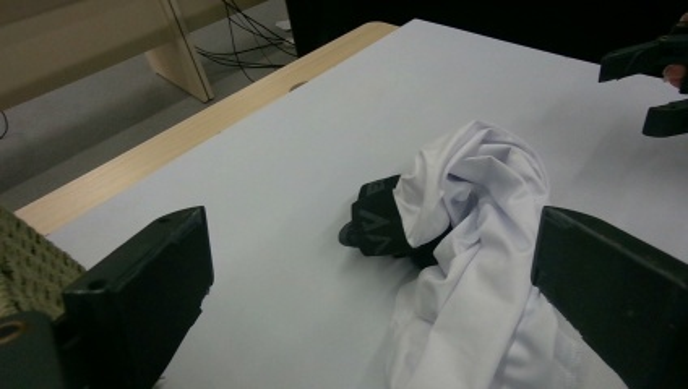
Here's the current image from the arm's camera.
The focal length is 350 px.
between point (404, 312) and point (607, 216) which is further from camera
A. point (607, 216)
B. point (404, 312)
A.

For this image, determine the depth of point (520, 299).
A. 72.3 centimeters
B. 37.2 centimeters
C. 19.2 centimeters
C.

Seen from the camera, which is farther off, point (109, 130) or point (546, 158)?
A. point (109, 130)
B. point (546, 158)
A.

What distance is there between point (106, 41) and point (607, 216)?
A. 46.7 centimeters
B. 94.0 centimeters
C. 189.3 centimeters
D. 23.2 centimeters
C.

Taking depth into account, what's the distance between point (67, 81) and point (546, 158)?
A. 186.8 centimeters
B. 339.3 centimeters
A.

